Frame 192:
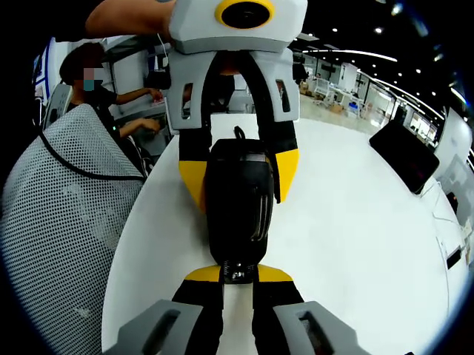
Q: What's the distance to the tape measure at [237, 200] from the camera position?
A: roughly 99 mm
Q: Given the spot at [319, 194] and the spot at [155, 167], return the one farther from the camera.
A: the spot at [155, 167]
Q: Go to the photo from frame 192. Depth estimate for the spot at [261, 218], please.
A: roughly 102 mm
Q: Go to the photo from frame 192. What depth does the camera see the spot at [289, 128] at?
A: roughly 111 mm
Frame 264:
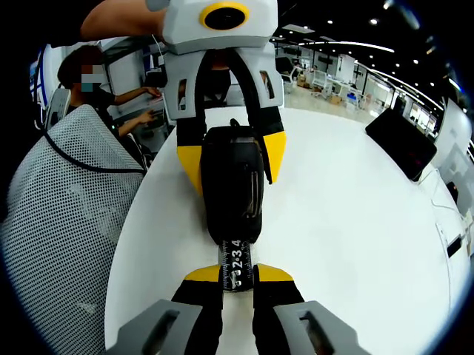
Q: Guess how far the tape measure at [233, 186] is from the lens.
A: roughly 105 mm
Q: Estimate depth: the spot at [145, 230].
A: roughly 149 mm
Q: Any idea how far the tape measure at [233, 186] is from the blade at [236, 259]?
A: roughly 61 mm
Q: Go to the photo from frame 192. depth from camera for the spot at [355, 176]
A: roughly 222 mm
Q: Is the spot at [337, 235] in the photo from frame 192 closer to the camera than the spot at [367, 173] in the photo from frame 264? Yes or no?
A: yes
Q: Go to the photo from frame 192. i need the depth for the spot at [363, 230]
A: roughly 147 mm
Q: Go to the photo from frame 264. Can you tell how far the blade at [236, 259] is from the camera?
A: roughly 118 mm
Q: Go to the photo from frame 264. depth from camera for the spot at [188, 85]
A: roughly 101 mm
